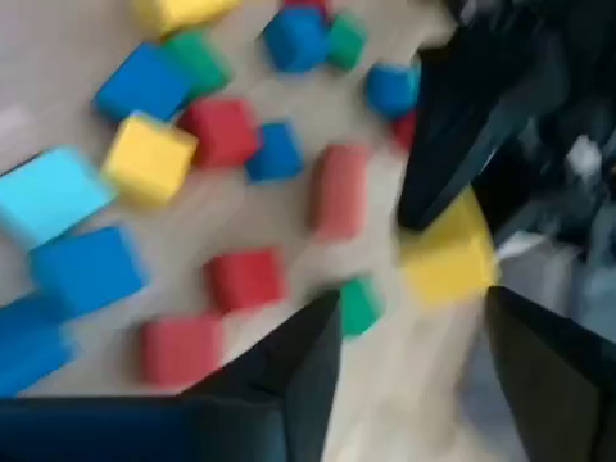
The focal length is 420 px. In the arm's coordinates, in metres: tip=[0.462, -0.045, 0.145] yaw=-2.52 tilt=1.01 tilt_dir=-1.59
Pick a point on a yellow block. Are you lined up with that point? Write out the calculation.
Yellow block: at (447, 256)
Spot straight below the gripper: (214, 343)
Error right in the image ≈ 0.033 m
Error up in the image ≈ 0.023 m
Image right, in the arm's axes = (cos(yaw), sin(yaw)) = (cos(-2.52), sin(-2.52)) = (-0.813, -0.582)
Image up, in the arm's axes = (-sin(yaw), cos(yaw)) = (0.582, -0.813)
Move = error right × image right + error up × image up = 0.033 × (-0.813, -0.582) + 0.023 × (0.582, -0.813) = (-0.013, -0.038) m
Target = tip + move = (0.462, -0.045) + (-0.013, -0.038) = (0.449, -0.083) m
Distance to move = √((-0.013)² + (-0.038)²) = 0.040 m
Lined up (within 0.02 m)? 0.040 ≥ 0.02, so no
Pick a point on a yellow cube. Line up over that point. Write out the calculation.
Yellow cube: at (153, 148)
Spot straight below the gripper: (214, 343)
Error right in the image ≈ -0.044 m
Error up in the image ≈ 0.082 m
Image right, in the arm's axes = (cos(yaw), sin(yaw)) = (cos(-2.52), sin(-2.52)) = (-0.813, -0.582)
Image up, in the arm's axes = (-sin(yaw), cos(yaw)) = (0.582, -0.813)
Move = error right × image right + error up × image up = -0.044 × (-0.813, -0.582) + 0.082 × (0.582, -0.813) = (0.083, -0.041) m
Target = tip + move = (0.462, -0.045) + (0.083, -0.041) = (0.545, -0.086) m
Distance to move = √(0.083² + (-0.041)²) = 0.093 m
Lined up before moving (within 0.02 m)? 0.093 ≥ 0.02, so no
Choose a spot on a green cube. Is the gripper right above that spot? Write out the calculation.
Green cube: at (188, 45)
Spot straight below the gripper: (214, 343)
Error right in the image ≈ -0.039 m
Error up in the image ≈ 0.151 m
Image right, in the arm's axes = (cos(yaw), sin(yaw)) = (cos(-2.52), sin(-2.52)) = (-0.813, -0.582)
Image up, in the arm's axes = (-sin(yaw), cos(yaw)) = (0.582, -0.813)
Move = error right × image right + error up × image up = -0.039 × (-0.813, -0.582) + 0.151 × (0.582, -0.813) = (0.120, -0.100) m
Target = tip + move = (0.462, -0.045) + (0.120, -0.100) = (0.582, -0.145) m
Distance to move = √(0.120² + (-0.100)²) = 0.156 m
Lined up (within 0.02 m)? 0.156 ≥ 0.02, so no
